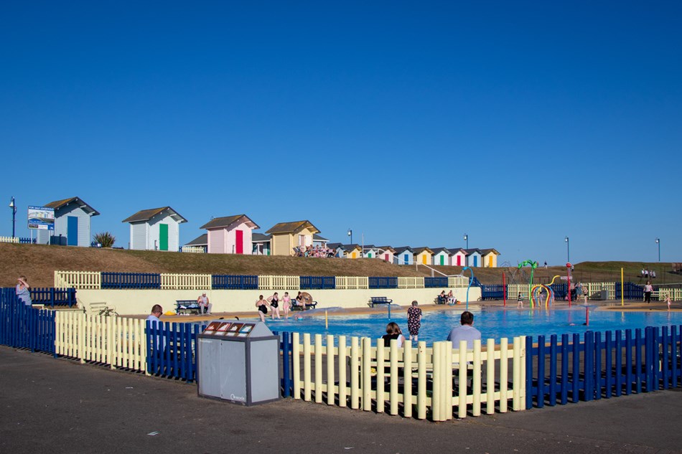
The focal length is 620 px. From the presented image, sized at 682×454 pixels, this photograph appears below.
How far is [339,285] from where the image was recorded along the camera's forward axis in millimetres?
39406

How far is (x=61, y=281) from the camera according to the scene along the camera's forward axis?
26656 mm

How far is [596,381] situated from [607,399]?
0.35 meters

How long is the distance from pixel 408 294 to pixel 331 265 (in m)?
14.7

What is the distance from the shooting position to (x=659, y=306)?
36875mm

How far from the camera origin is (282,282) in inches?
1447

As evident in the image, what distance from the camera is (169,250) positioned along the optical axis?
5062 cm

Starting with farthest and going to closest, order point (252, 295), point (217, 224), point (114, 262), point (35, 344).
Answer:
1. point (217, 224)
2. point (114, 262)
3. point (252, 295)
4. point (35, 344)

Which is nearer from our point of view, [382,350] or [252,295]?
[382,350]

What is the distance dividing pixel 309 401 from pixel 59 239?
4038cm

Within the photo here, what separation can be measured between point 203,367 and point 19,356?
7312mm

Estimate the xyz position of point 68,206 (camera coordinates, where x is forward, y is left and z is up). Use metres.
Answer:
(45.03, 19.70, 1.45)

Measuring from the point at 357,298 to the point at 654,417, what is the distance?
105 ft

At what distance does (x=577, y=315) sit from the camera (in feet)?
109

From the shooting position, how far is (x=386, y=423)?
24.9 feet

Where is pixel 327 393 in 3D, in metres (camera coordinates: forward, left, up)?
(8.73, 0.19, -2.34)

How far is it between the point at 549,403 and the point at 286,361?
3.76 m

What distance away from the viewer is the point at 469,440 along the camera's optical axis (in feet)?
22.3

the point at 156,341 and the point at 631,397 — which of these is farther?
the point at 156,341

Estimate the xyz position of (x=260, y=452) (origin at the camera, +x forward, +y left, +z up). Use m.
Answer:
(6.43, 0.83, -2.34)

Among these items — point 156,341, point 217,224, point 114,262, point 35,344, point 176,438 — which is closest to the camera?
point 176,438

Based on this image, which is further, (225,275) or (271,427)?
(225,275)

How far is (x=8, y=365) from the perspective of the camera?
42.2 ft
